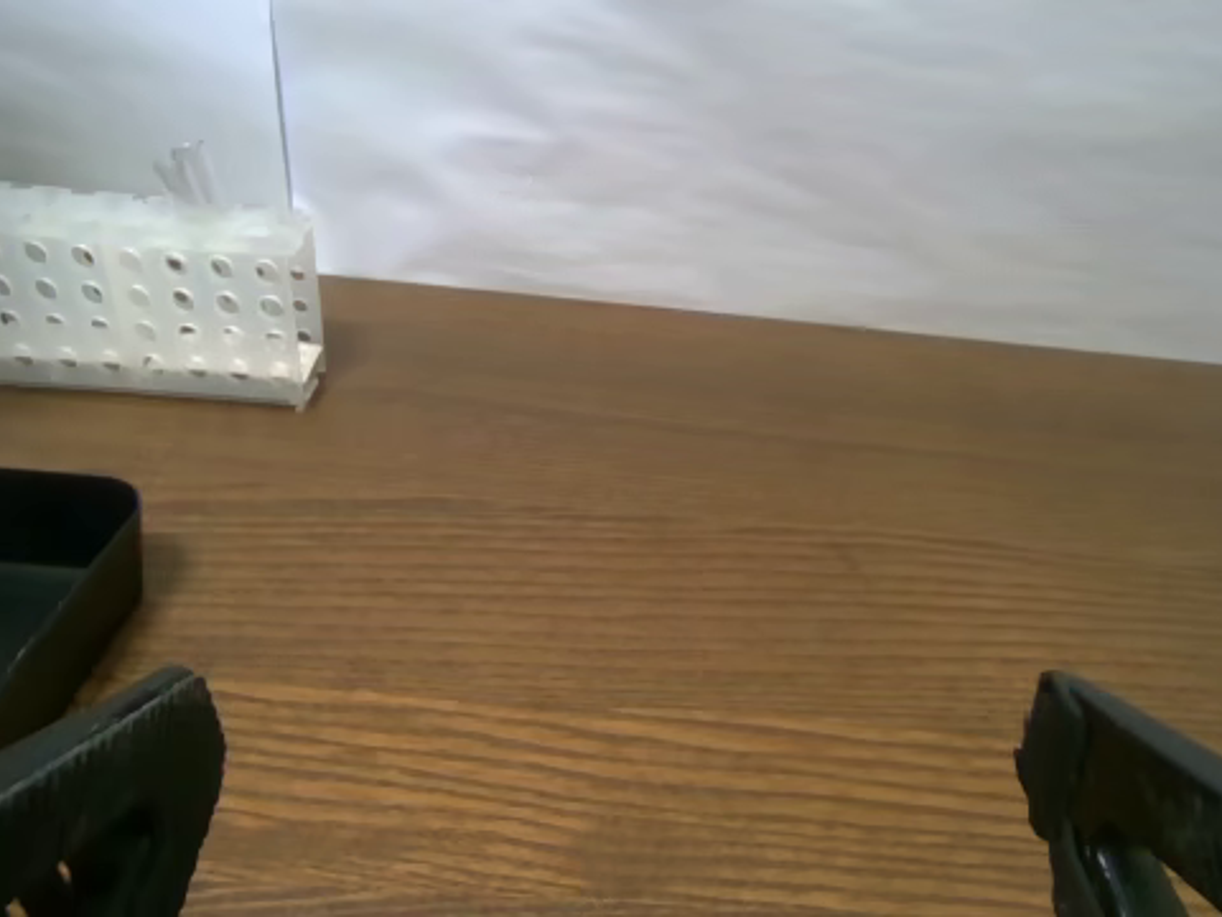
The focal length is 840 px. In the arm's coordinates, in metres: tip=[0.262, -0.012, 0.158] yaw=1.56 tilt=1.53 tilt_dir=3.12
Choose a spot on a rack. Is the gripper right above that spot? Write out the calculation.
Rack: pixel (128, 301)
Spot straight below the gripper: below the picture
Error right in the picture: about -0.249 m
Error up in the picture: about 0.336 m
Picture right, in the arm's axes = (cos(yaw), sin(yaw)) = (cos(1.56), sin(1.56)) = (0.011, 1.000)
Picture up, in the arm's axes = (-sin(yaw), cos(yaw)) = (-1.000, 0.011)
Move = error right * picture right + error up * picture up = -0.249 * (0.011, 1.000) + 0.336 * (-1.000, 0.011) = (-0.339, -0.245) m
New position = tip + move = (0.262, -0.012) + (-0.339, -0.245) = (-0.077, -0.257) m
Distance to move = sqrt((-0.339)^2 + (-0.245)^2) = 0.418 m
Lined up (within 0.02 m)? 0.418 >= 0.02, so no
